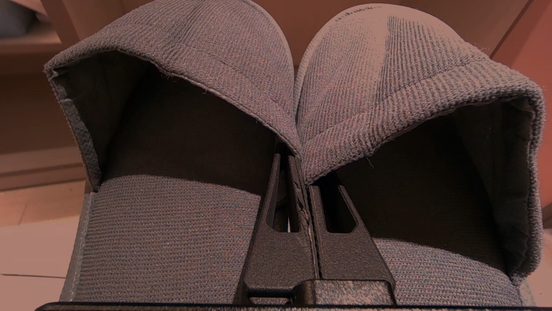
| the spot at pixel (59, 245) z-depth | 27.8 in |
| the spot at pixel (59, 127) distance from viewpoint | 34.2 in |
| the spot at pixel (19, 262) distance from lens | 26.5 in |
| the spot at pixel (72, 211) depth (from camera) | 30.4 in |
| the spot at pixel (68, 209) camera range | 30.4 in |
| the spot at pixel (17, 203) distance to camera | 30.4 in |
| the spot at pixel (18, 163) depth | 30.3 in |
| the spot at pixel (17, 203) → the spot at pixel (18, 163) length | 4.4 in |
